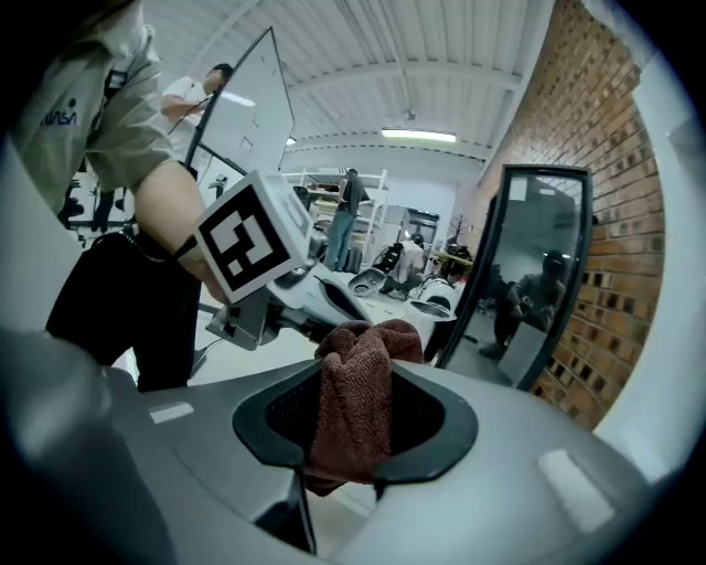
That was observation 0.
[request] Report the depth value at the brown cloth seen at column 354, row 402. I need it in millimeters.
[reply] Roughly 71 millimetres.
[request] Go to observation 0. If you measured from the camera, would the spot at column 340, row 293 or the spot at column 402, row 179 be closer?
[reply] Going with the spot at column 340, row 293.
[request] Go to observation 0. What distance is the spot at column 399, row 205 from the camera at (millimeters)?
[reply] Its depth is about 3704 millimetres.
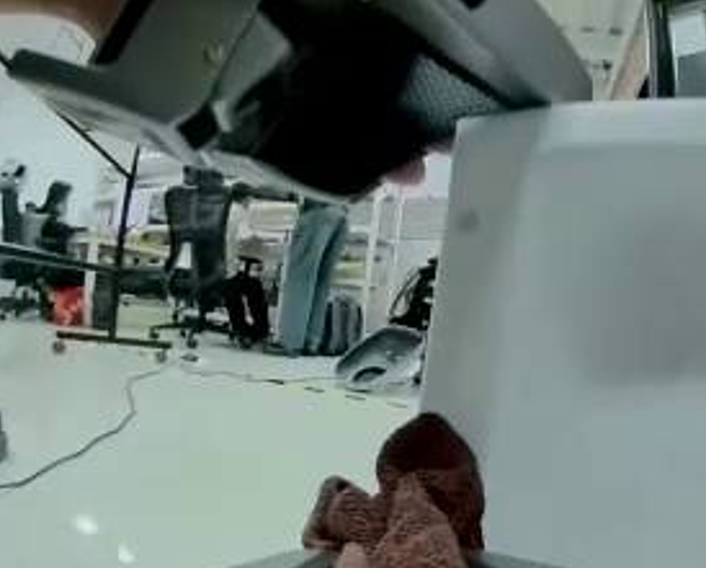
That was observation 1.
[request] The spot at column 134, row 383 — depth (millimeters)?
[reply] It's 1271 millimetres away.
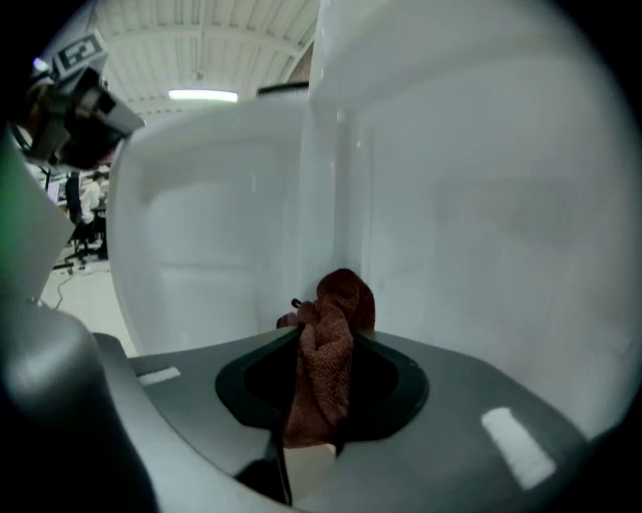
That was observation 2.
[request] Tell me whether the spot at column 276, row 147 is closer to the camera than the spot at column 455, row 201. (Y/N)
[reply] Y
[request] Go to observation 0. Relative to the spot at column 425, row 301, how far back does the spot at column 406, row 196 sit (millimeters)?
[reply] Estimated 2419 millimetres.
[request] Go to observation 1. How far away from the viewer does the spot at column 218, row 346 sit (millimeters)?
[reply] The depth is 2448 millimetres.
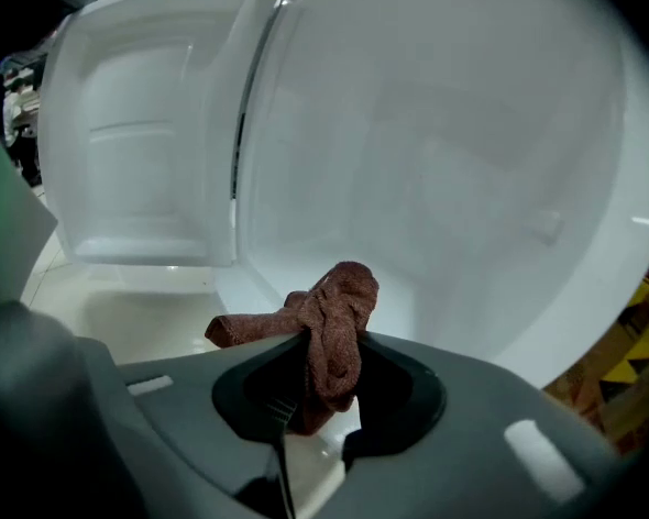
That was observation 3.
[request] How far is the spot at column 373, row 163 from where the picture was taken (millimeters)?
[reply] Around 208 millimetres.
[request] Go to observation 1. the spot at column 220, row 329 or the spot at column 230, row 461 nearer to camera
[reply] The spot at column 230, row 461 sits closer.
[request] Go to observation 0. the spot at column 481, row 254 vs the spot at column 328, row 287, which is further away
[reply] I'd go with the spot at column 481, row 254.
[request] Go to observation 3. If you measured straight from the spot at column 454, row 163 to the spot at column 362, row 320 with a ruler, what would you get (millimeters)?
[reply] Somewhere around 206 millimetres.
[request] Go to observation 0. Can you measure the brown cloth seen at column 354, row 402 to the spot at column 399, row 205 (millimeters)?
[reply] roughly 4181 millimetres
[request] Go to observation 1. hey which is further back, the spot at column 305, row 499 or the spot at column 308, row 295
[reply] It would be the spot at column 308, row 295.
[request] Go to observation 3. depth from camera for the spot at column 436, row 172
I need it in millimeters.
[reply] It's roughly 164 millimetres from the lens.
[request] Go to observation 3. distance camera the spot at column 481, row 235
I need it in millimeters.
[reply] Its depth is about 148 millimetres.
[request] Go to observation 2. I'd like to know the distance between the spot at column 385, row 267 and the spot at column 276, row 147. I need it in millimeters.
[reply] About 192 millimetres apart.
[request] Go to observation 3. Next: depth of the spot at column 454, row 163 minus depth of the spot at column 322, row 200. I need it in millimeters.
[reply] -84 millimetres, approximately.
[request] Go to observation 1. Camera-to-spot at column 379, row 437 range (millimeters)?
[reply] Roughly 1016 millimetres from the viewpoint.
